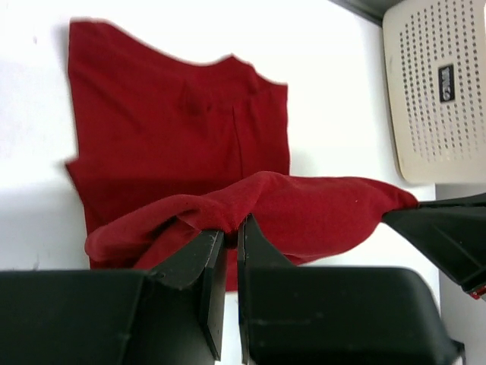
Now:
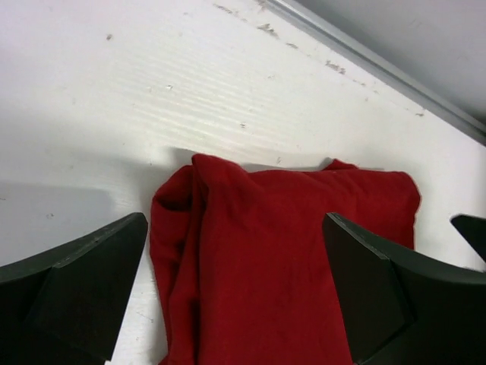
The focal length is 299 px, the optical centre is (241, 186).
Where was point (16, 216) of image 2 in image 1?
out of view
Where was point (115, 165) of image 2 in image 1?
out of view
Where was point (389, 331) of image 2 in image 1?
on the gripper
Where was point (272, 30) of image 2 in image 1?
out of view
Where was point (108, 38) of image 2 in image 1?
out of view
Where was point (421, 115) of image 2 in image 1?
out of view
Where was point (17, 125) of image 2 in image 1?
out of view
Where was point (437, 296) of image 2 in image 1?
on the gripper
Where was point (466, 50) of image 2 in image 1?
out of view
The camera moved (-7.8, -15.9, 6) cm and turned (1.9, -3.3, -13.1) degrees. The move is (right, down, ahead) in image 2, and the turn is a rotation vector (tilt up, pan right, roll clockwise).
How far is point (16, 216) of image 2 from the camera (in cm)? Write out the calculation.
In image 1: out of view, so can't triangulate
Depth by eye ≈ 16.0 cm
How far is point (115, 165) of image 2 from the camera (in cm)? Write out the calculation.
In image 1: out of view, so can't triangulate
Depth by eye ≈ 18.4 cm
